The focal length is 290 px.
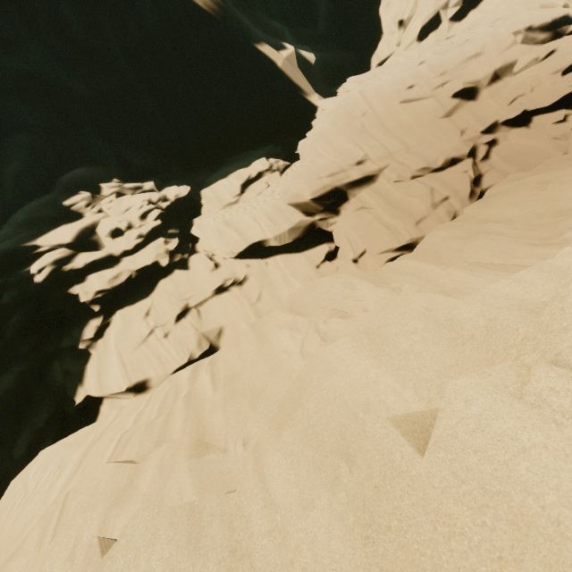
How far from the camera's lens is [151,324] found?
1050 cm

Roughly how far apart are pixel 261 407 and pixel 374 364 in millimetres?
2092

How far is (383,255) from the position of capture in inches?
419

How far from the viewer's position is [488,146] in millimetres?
11984

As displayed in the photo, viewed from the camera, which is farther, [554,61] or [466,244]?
[554,61]

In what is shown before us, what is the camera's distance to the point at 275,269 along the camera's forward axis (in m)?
11.8

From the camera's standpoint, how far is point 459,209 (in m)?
10.6

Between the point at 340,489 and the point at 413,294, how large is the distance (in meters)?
2.76

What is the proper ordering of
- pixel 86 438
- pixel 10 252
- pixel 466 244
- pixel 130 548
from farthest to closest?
pixel 10 252, pixel 86 438, pixel 466 244, pixel 130 548

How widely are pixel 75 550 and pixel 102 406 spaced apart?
26.5 ft

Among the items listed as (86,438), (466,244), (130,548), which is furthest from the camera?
(86,438)

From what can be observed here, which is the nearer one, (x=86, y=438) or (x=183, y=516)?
(x=183, y=516)

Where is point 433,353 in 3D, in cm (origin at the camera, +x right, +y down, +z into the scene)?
(89, 40, 171)

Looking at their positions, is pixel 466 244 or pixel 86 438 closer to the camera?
pixel 466 244

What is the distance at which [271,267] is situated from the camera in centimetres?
1184

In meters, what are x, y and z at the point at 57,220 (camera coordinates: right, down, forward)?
(-9.73, -2.80, 12.19)

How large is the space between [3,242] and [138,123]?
899 centimetres

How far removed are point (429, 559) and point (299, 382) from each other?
148cm

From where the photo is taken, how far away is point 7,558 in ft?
13.1

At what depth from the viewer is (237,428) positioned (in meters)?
3.50

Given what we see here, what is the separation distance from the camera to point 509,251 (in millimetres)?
4957

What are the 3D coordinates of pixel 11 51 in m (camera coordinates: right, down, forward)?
(-12.38, -10.57, 12.88)

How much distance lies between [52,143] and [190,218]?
780 centimetres
